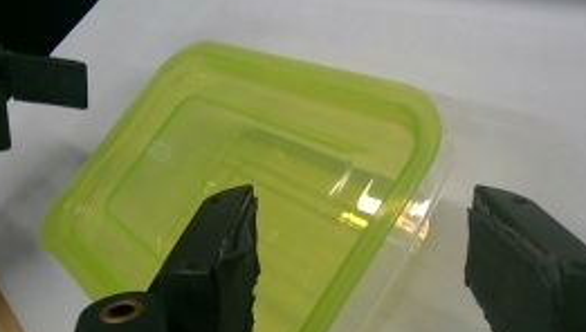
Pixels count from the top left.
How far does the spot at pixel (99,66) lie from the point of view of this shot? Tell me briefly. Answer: About 38.9 cm.
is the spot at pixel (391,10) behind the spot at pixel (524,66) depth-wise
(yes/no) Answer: Yes.
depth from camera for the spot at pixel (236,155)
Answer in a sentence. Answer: It's 25.2 cm away.
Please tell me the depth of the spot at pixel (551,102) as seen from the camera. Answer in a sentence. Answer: I'd say 17.5 cm.
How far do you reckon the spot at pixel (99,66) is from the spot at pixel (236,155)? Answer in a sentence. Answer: I'd say 19.5 cm.
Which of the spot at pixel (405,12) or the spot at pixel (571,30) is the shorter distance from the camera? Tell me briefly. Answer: the spot at pixel (571,30)
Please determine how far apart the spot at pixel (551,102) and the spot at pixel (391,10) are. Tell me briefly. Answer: Around 10.3 cm.
